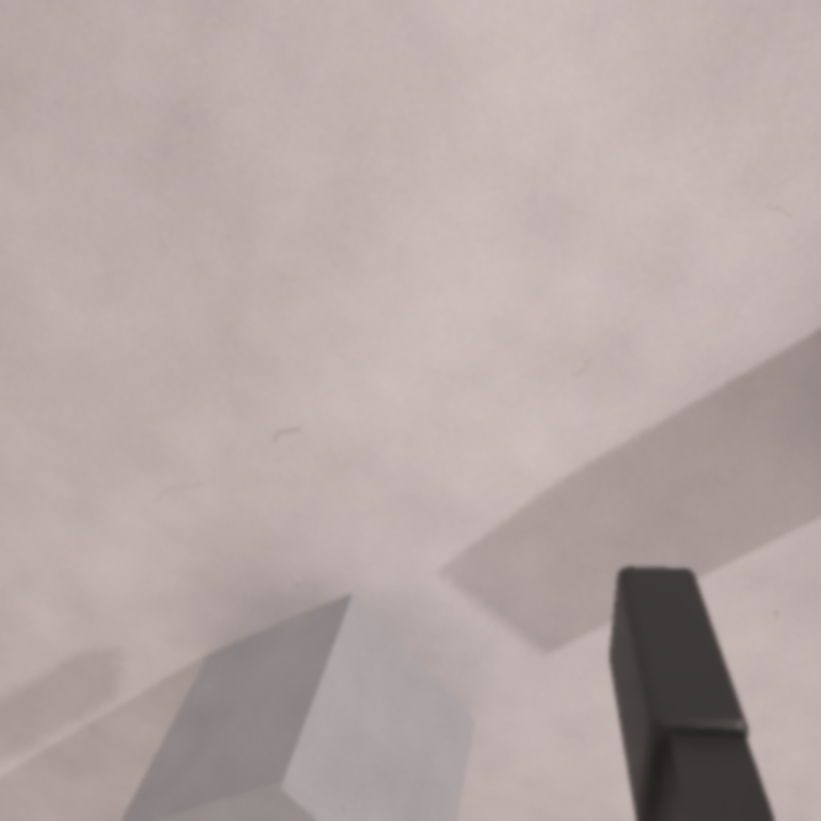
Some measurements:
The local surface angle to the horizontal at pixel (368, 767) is 90°.
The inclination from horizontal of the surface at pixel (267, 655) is 90°.
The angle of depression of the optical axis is 54°.
